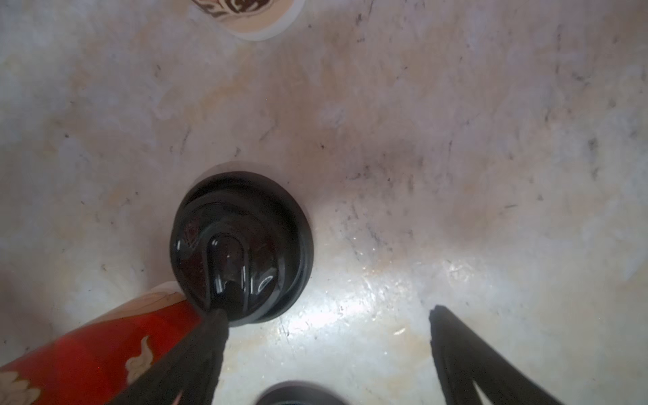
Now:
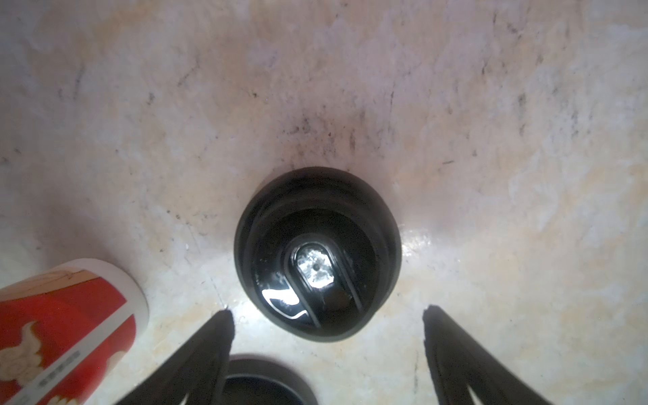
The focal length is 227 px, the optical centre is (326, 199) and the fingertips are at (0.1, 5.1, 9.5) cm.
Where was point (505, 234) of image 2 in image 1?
[581, 282]
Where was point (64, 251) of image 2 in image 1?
[160, 274]
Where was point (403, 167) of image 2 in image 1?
[462, 210]
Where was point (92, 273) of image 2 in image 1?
[182, 296]
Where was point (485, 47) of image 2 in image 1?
[547, 96]
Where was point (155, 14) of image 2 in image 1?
[245, 86]
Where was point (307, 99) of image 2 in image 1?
[369, 149]
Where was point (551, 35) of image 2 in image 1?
[624, 81]
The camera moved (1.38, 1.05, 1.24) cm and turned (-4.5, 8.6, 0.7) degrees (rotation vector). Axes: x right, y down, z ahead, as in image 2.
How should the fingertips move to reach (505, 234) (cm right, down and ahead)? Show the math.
In image 1: (581, 282)
Lens distortion: small, but non-square pixels can throw off triangulation
Estimated depth ≈ 12.7 cm
Right of the camera = (x - centre x) * depth / focal length = (505 - 326) * 12.7 / 227 = 10.0 cm
Down from the camera = (y - centre y) * depth / focal length = (234 - 199) * 12.7 / 227 = 2.0 cm
From the fingertips = (right, down, depth) - fingertips = (10.0, 2.0, 12.7) - (0.1, 5.1, 9.5) = (9.9, -3.1, 3.2) cm
Between the fingers? no
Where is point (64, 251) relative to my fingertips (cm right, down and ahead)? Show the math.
In image 1: (160, 274)
Lens distortion: small
With the camera's turn undone = (160, 274) rotated by (4.5, -8.6, -0.7) degrees = (107, 266)
Shift in x = 107 - 64 = 43 px
Pixels from centre = 107 - 326 = -219 px
Depth = (focal length * move right - pixels from centre * move ahead) / shift = (227 * 1.38 - (-219) * 1.24) / 43 = (313.26 - (-271.56)) / 43 = 584.82 / 43 = 13.6 cm
Right of the camera ≈ -15.8 cm
Down from the camera ≈ 3.0 cm
From the fingertips = (right, down, depth) - fingertips = (-15.8, 3.0, 13.6) - (0.1, 5.1, 9.5) = (-15.9, -2.1, 4.1) cm
Between the fingers? no
